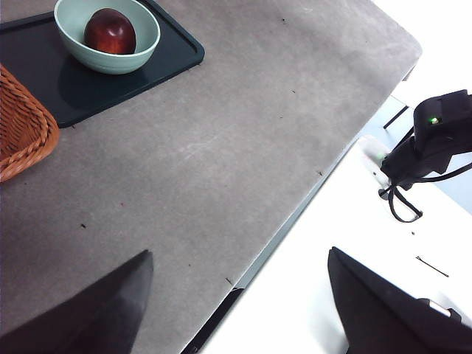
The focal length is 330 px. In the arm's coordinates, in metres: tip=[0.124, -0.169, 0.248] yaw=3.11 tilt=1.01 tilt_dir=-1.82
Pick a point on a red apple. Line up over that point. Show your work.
Red apple: pixel (108, 33)
Going straight down, the gripper lands: below the picture
Gap right in the picture ≈ -0.115 m
Gap up in the picture ≈ 0.328 m
Picture right, in the arm's axes = (cos(yaw), sin(yaw)) = (cos(3.11), sin(3.11)) = (-1.000, 0.032)
Picture up, in the arm's axes = (-sin(yaw), cos(yaw)) = (-0.032, -1.000)
Move = gap right · picture right + gap up · picture up = -0.115 · (-1.000, 0.032) + 0.328 · (-0.032, -1.000) = (0.105, -0.332) m
Target = tip + move = (0.124, -0.169) + (0.105, -0.332) = (0.229, -0.501) m
Distance to move = √(0.105² + (-0.332)²) = 0.348 m
Lined up before moving (within 0.02 m)? 0.348 ≥ 0.02, so no
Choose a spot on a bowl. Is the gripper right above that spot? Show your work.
Bowl: pixel (72, 14)
Going straight down, the gripper lands: below the picture
Gap right in the picture ≈ -0.165 m
Gap up in the picture ≈ 0.360 m
Picture right, in the arm's axes = (cos(yaw), sin(yaw)) = (cos(3.11), sin(3.11)) = (-1.000, 0.032)
Picture up, in the arm's axes = (-sin(yaw), cos(yaw)) = (-0.032, -1.000)
Move = gap right · picture right + gap up · picture up = -0.165 · (-1.000, 0.032) + 0.360 · (-0.032, -1.000) = (0.153, -0.365) m
Target = tip + move = (0.124, -0.169) + (0.153, -0.365) = (0.277, -0.534) m
Distance to move = √(0.153² + (-0.365)²) = 0.396 m
Lined up (within 0.02 m)? 0.396 ≥ 0.02, so no
